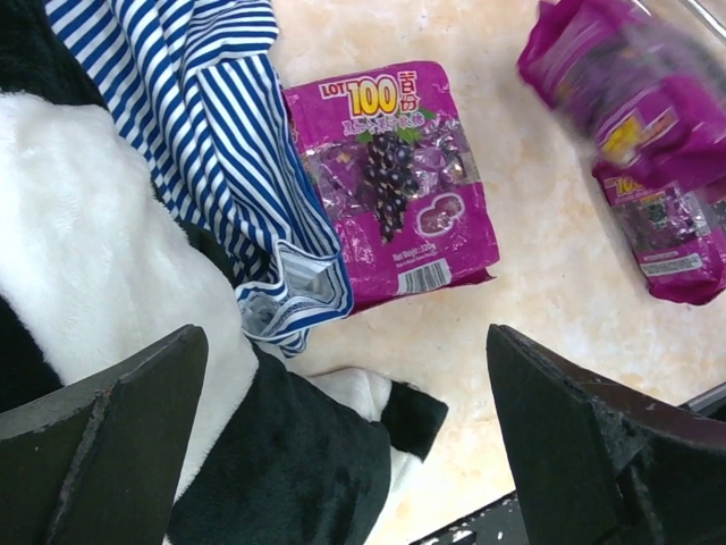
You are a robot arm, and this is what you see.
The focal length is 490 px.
**The pillow at (x=28, y=260) within 20 centimeters of the fingers' ends?**
yes

**What direction, left or right, puts the gripper in line with the purple candy bag at (x=379, y=135)?**
right

**Does aligning the hand with the blue-and-white striped cloth at (x=172, y=53) involve moving right?**
no

**Quick one: depth of the purple candy bag at (x=379, y=135)? Roughly is fine.**
~34 centimeters

**Question for the scene: gripper goes 42 centimeters ahead in its facing direction — is the blue-and-white striped cloth at (x=172, y=53) still beyond it?**
no

